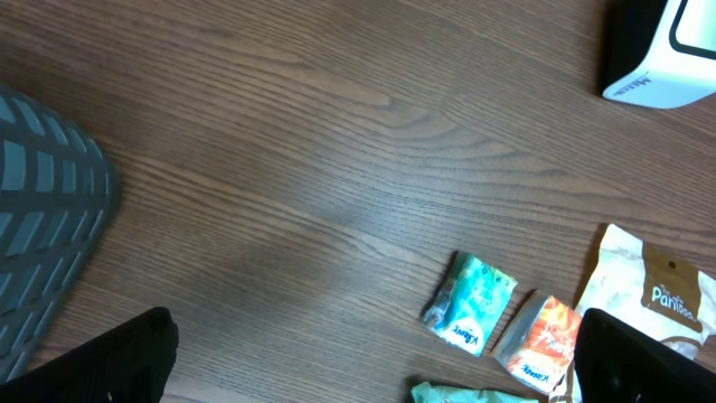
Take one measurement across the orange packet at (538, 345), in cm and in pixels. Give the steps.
Real span: about 7.6 cm
Endpoints: (517, 379), (565, 306)
Span in the image = sqrt((565 - 517)^2 + (379 - 306)^2) = 87 px
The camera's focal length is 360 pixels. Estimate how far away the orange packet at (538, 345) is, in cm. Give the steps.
Distance from the camera = focal length * real span / span in the image = 360 * 7.6 / 87 = 31.4 cm
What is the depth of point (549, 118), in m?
0.349
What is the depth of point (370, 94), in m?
0.325
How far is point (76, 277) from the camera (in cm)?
26.6
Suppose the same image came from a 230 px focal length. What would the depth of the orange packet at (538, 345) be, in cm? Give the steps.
Distance from the camera = focal length * real span / span in the image = 230 * 7.6 / 87 = 20.1 cm
